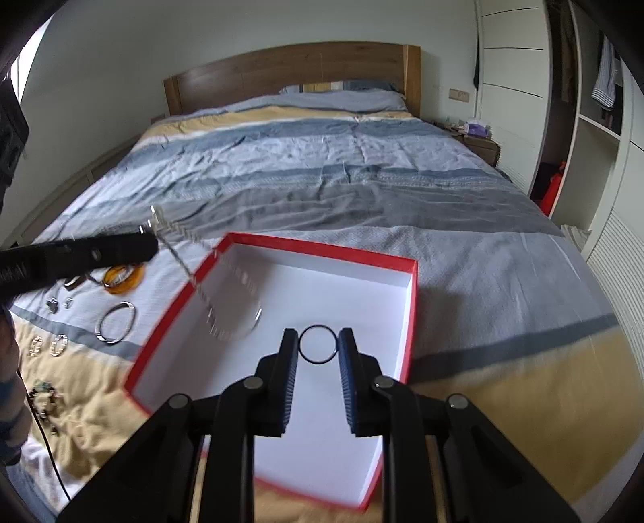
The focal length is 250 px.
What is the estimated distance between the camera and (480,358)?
0.169 meters

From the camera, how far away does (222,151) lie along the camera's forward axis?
0.716 metres

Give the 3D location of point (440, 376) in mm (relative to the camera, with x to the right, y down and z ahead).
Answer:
(97, 84, 168)

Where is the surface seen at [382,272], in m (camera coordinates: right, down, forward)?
(0.062, 0.001, 0.234)

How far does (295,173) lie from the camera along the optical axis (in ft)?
1.621

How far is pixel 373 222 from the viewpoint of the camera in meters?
0.326

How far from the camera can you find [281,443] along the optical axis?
15.0 cm

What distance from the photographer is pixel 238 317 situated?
9.18 inches

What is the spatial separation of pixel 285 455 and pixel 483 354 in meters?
0.180

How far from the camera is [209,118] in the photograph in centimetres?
113.2

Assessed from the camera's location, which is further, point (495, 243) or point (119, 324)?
point (495, 243)

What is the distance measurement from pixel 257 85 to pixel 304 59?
1.215 feet

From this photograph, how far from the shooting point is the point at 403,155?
1.879ft

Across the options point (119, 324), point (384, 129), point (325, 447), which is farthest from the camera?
point (384, 129)

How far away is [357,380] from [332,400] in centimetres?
11.2

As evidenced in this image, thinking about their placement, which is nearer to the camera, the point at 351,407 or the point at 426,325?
the point at 351,407

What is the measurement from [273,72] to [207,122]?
0.588 meters

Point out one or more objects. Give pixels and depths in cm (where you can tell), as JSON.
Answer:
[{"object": "red box", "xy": [411, 318], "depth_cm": 17.9}, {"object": "bed", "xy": [322, 168], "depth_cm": 50.2}, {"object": "thin black ring", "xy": [317, 350]}]
